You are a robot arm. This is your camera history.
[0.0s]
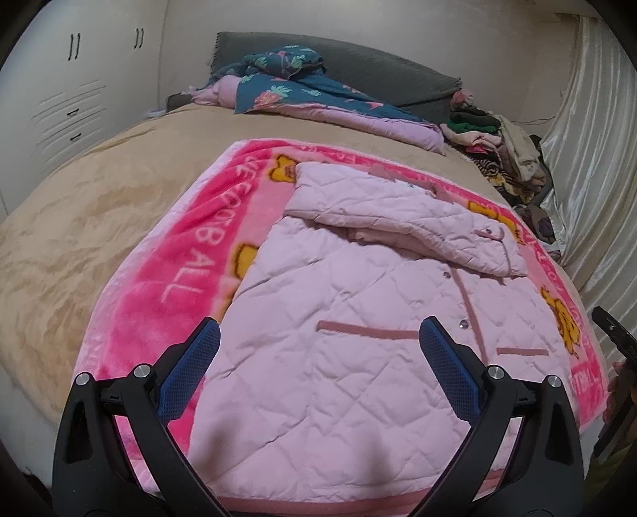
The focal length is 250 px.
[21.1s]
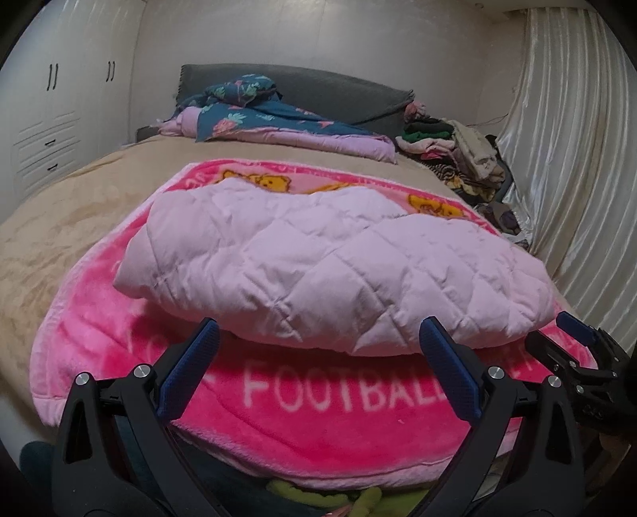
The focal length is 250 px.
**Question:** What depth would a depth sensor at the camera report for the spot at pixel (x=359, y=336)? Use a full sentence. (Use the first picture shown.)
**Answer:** The depth of the spot at pixel (x=359, y=336) is 23.6 centimetres.

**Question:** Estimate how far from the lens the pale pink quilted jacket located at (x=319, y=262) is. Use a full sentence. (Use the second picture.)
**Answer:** The depth at the pale pink quilted jacket located at (x=319, y=262) is 21.5 centimetres.

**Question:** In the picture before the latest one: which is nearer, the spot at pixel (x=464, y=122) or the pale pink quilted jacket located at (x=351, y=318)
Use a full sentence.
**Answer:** In the comparison between the spot at pixel (x=464, y=122) and the pale pink quilted jacket located at (x=351, y=318), the closer to the camera is the pale pink quilted jacket located at (x=351, y=318).

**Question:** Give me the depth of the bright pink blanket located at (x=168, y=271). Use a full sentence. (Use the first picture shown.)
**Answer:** The bright pink blanket located at (x=168, y=271) lies at roughly 27.9 centimetres from the camera.

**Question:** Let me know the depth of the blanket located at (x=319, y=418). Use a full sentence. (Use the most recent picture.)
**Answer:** Looking through the camera, the blanket located at (x=319, y=418) is about 19.2 centimetres away.

